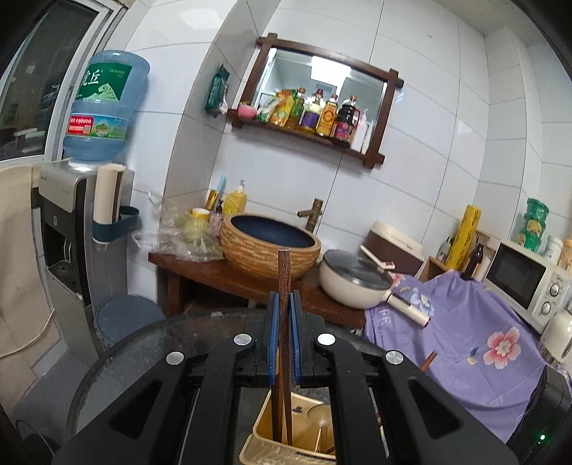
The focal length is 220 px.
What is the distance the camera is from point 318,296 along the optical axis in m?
0.746

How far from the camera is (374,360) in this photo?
0.232ft

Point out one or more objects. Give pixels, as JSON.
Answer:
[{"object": "beige plastic utensil caddy", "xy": [265, 449]}]

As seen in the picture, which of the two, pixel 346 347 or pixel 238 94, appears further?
pixel 238 94

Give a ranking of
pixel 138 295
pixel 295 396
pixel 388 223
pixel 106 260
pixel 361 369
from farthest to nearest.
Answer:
pixel 388 223 → pixel 138 295 → pixel 106 260 → pixel 295 396 → pixel 361 369

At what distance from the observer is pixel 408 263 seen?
85.5 cm

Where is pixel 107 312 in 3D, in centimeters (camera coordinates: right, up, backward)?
(-68.2, -27.6, -59.6)

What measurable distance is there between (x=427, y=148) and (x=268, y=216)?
925 millimetres

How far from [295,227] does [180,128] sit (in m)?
0.626

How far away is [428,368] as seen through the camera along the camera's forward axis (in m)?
0.513

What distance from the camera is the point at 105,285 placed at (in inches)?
24.82

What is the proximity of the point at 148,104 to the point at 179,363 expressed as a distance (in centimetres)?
87.3

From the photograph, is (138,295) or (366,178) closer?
(138,295)

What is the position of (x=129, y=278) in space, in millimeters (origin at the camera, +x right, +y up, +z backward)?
(-685, -167, -778)

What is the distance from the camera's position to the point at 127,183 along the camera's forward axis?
24.92 inches

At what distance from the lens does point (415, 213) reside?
1.026 m

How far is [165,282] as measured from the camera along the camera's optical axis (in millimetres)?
811

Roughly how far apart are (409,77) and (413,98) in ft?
0.454
